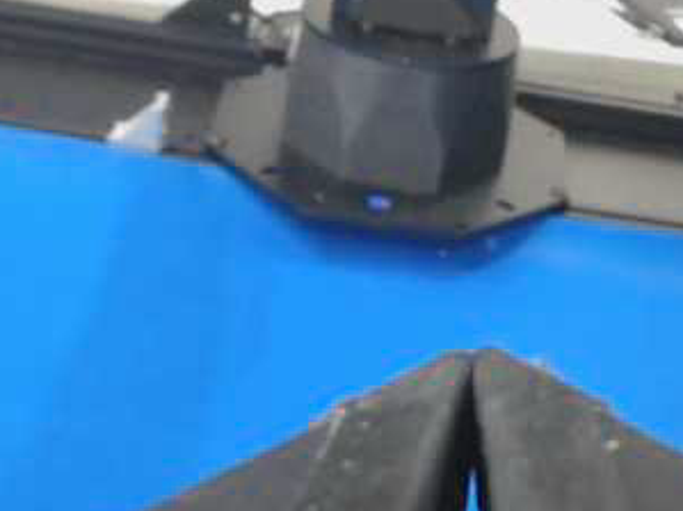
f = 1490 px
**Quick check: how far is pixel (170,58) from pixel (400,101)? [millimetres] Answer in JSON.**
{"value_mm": 254}

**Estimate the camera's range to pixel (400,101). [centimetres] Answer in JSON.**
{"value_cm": 78.0}

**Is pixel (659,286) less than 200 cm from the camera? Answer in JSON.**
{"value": true}

